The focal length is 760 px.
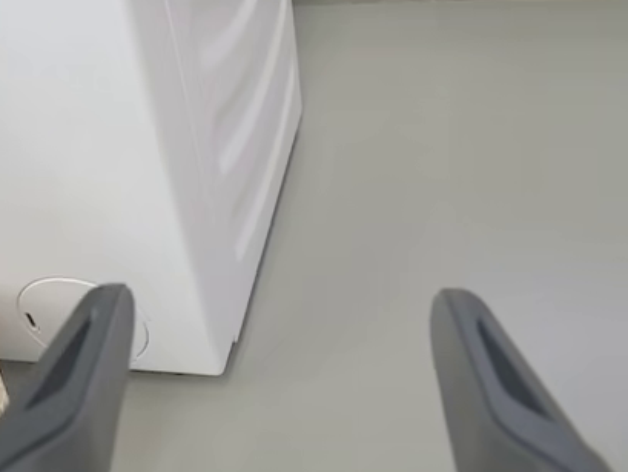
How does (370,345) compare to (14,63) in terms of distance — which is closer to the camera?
(14,63)

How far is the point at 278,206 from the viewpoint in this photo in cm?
84.3

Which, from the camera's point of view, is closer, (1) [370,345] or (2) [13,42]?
(2) [13,42]

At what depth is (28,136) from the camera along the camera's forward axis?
48.8cm

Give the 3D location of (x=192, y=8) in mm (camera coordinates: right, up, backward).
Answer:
(-85, 158, -524)

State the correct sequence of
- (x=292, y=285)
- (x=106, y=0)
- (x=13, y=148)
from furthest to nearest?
(x=292, y=285) → (x=13, y=148) → (x=106, y=0)

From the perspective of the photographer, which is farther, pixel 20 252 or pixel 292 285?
pixel 292 285

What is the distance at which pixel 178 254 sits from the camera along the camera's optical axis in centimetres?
54.2

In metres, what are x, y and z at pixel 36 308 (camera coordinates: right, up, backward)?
(-0.229, -0.059, -0.607)

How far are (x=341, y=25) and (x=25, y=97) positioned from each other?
2.525 feet

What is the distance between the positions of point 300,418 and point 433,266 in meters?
0.214

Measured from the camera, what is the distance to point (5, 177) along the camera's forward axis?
51.5 cm

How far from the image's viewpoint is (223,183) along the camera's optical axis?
2.039ft

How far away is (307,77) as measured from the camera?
41.49 inches

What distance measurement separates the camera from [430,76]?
102.5 centimetres

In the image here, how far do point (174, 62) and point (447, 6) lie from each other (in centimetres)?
78.6

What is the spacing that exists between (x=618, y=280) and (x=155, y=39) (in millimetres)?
483

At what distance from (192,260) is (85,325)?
0.459 metres

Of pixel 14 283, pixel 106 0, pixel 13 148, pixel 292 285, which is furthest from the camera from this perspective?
pixel 292 285

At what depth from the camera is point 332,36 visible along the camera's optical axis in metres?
1.145

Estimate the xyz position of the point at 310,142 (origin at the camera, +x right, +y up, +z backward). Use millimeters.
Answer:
(-6, 115, -933)

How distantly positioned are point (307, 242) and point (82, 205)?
0.314m

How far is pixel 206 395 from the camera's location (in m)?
0.652
